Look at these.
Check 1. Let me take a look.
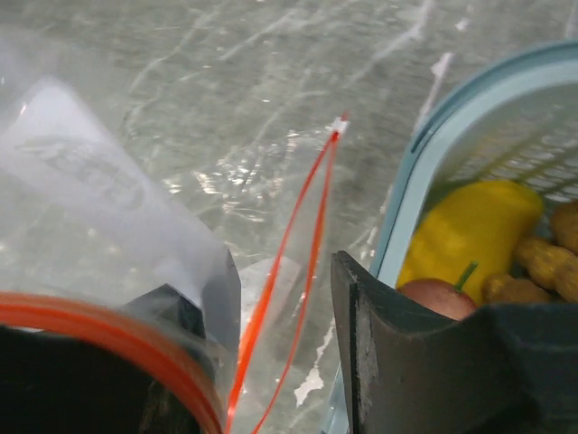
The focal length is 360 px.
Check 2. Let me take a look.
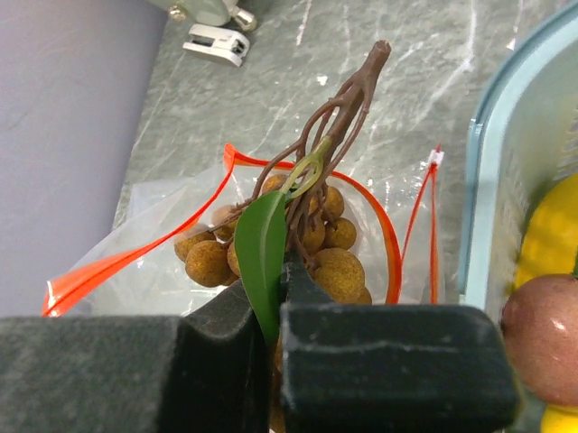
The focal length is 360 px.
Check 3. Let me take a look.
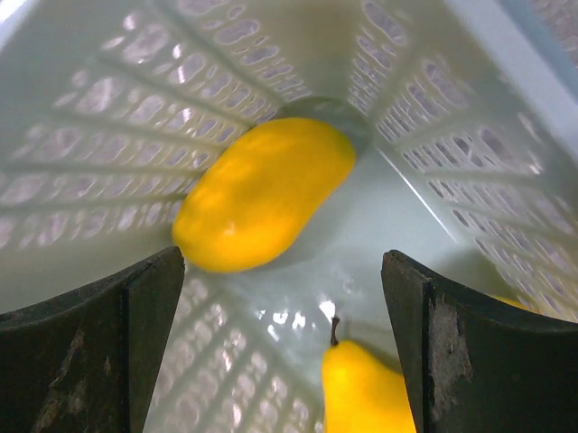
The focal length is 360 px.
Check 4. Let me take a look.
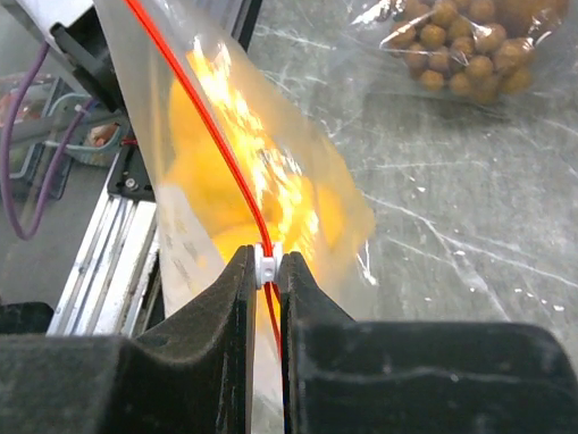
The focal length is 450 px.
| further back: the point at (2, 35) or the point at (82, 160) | point at (2, 35) |
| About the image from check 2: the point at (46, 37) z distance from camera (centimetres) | 47.1 |
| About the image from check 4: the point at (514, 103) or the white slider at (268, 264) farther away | point at (514, 103) |
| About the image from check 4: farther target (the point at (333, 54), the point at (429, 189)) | point at (333, 54) |
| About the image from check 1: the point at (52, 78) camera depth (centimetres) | 38.1 |
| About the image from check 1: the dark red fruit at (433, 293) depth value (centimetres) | 19.3 |
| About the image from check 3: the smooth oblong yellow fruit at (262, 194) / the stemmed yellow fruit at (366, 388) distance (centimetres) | 13.0 |
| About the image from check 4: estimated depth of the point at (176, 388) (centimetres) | 4.8 |
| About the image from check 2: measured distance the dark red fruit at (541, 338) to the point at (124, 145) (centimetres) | 60.2 |
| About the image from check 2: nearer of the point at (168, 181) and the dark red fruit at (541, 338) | dark red fruit at (541, 338) |
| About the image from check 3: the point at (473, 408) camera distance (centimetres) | 7.4 |
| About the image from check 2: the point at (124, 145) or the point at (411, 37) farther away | point at (124, 145) |
